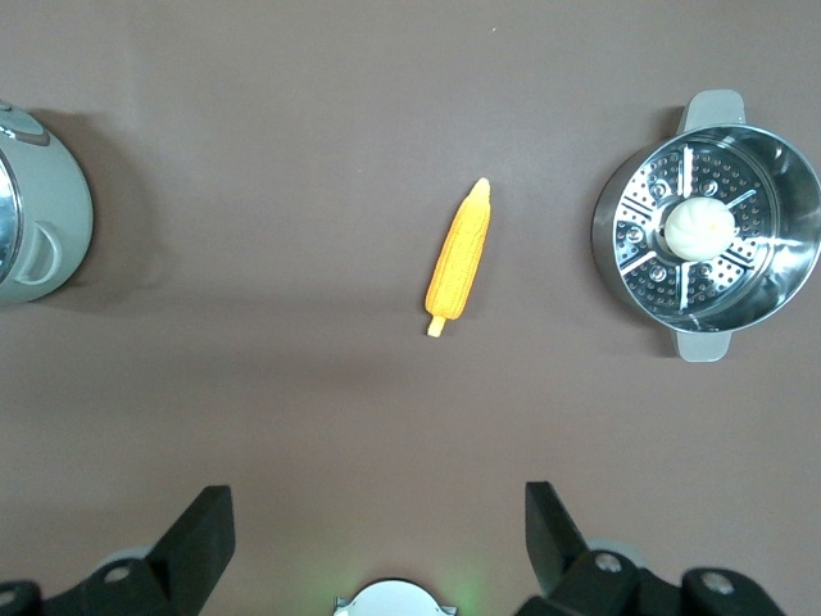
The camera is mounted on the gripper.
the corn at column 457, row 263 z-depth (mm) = 613
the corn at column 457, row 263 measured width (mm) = 46
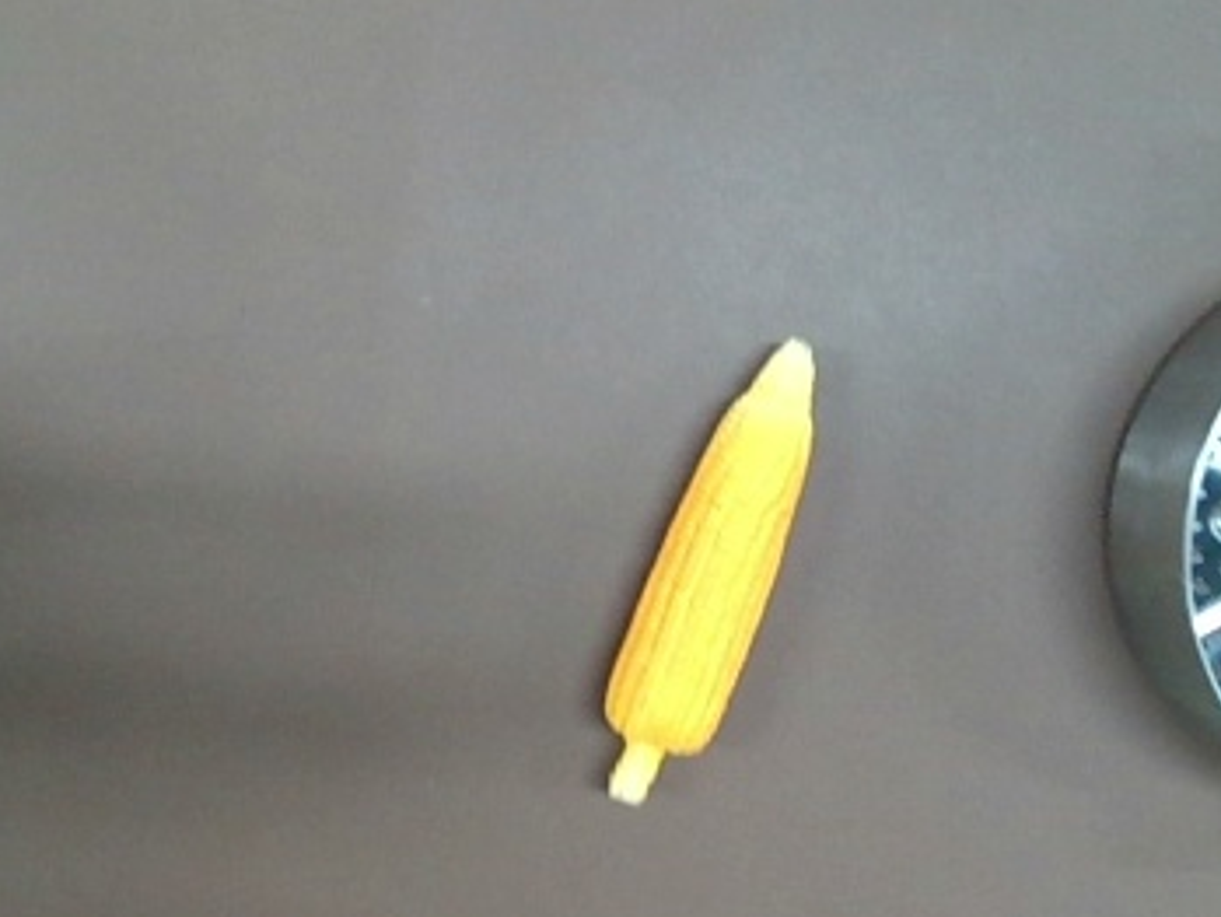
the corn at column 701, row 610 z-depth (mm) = 561
